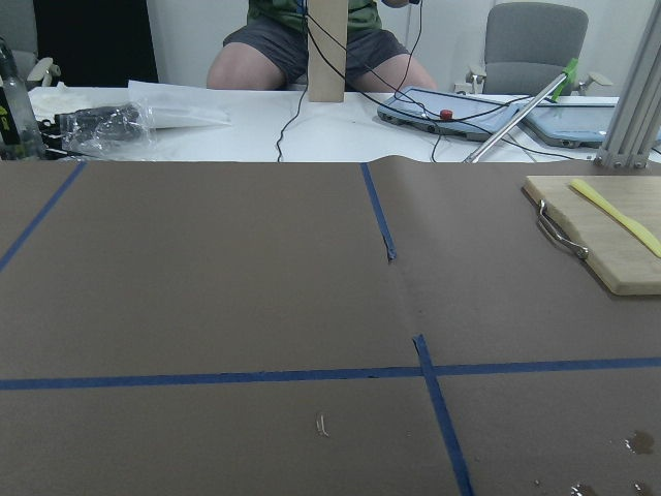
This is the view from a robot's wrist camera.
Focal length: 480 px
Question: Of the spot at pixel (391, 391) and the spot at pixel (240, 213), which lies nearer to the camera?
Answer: the spot at pixel (391, 391)

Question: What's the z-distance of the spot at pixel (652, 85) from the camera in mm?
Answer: 646 mm

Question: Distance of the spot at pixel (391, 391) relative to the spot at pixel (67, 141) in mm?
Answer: 797 mm

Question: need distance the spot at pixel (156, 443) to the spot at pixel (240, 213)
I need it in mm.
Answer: 312 mm

